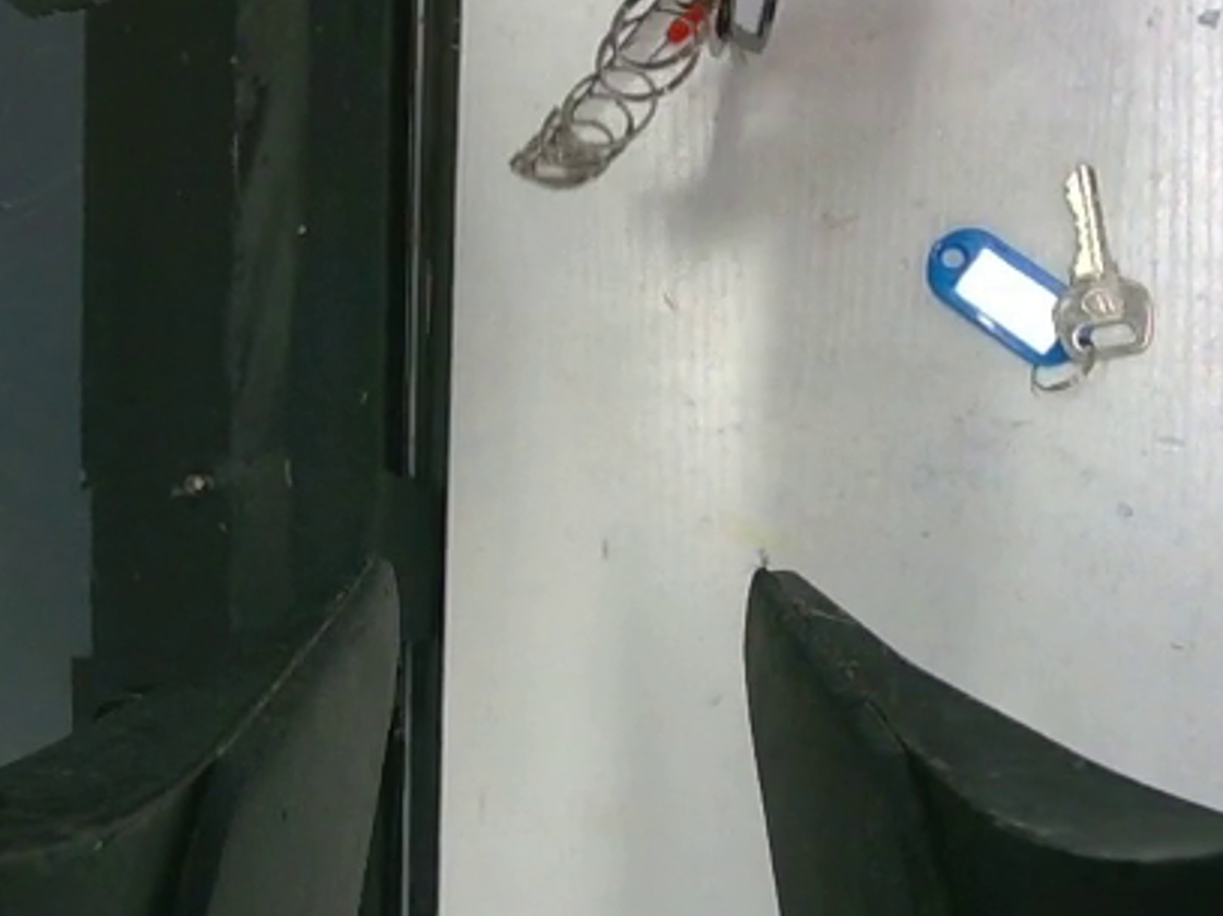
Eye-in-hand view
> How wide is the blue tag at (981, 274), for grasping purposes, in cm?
2.2
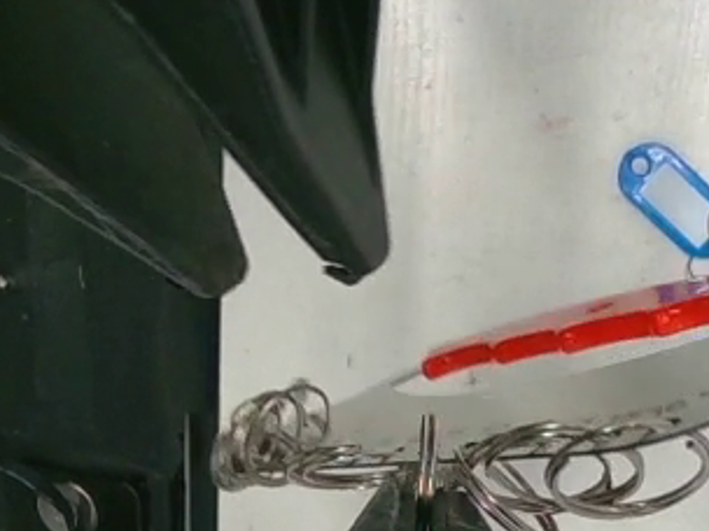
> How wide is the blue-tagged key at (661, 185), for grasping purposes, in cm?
2.2
